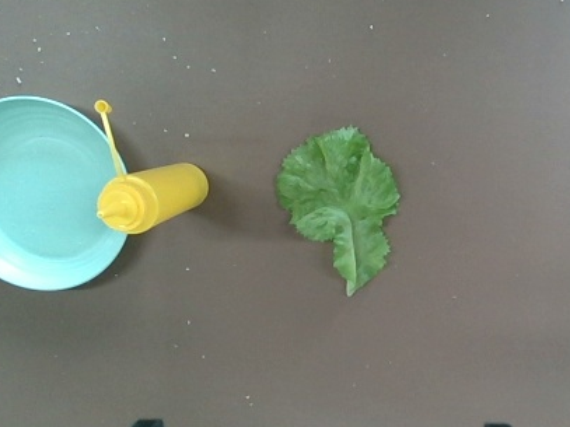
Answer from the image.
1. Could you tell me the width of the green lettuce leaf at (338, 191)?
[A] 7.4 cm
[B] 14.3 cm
[B]
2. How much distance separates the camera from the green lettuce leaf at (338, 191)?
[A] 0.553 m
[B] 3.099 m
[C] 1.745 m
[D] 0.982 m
[A]
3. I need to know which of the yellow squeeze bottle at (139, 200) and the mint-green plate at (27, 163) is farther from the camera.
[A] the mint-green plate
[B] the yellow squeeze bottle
[A]
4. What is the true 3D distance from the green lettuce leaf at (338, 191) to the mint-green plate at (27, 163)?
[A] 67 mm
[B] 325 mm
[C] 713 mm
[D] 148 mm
[B]
